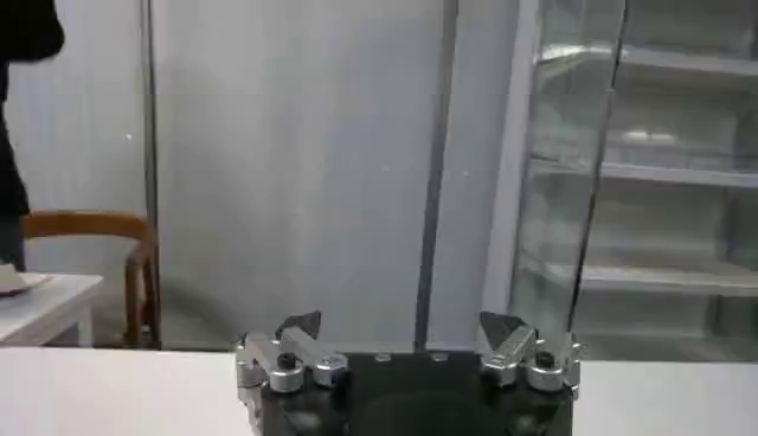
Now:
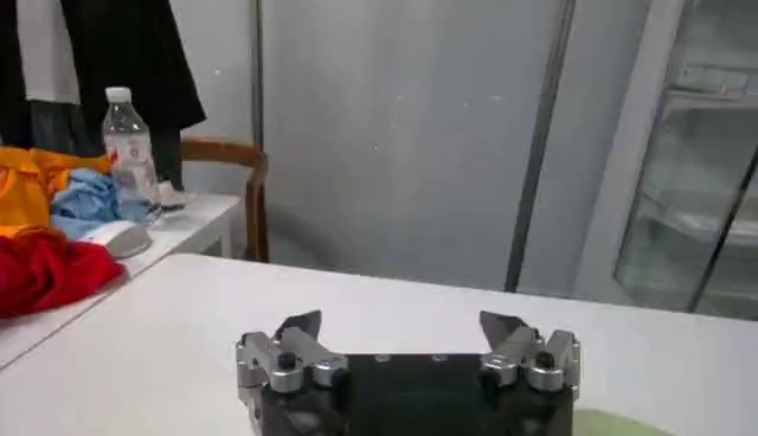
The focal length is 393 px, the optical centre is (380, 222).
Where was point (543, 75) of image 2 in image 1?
[429, 147]
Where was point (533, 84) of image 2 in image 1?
[422, 155]
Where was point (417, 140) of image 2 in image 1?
[319, 208]
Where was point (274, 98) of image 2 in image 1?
[170, 172]
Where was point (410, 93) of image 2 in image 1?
[309, 164]
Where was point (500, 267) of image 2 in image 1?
[409, 328]
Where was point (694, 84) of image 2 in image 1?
[545, 154]
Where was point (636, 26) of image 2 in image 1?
[501, 107]
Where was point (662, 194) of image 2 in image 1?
[537, 248]
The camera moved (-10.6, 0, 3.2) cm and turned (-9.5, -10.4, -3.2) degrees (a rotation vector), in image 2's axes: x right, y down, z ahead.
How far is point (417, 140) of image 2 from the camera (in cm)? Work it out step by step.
In image 1: (319, 208)
Lens distortion: small
With the camera's turn undone = (319, 208) rotated by (9.5, 10.4, 3.2) degrees = (393, 141)
Disparity in x = 393 - 417 = -24 px
Pixels from centre = 393 - 380 = 13 px
Depth = (focal length * move right - pixels from centre * move ahead) / disparity = (393 * (-10.6) - 13 * 3.2) / (-24) = (-4165.8 - 41.6) / (-24) = -4207.4 / (-24) = 175.3 cm
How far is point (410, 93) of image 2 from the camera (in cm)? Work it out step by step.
In image 1: (309, 164)
Lens distortion: small
With the camera's turn undone = (309, 164) rotated by (9.5, 10.4, 3.2) degrees = (385, 94)
Disparity in x = 385 - 410 = -25 px
Pixels from centre = 385 - 380 = 5 px
Depth = (focal length * move right - pixels from centre * move ahead) / disparity = (393 * (-10.6) - 5 * 3.2) / (-25) = (-4165.8 - 16) / (-25) = -4181.8 / (-25) = 167.3 cm
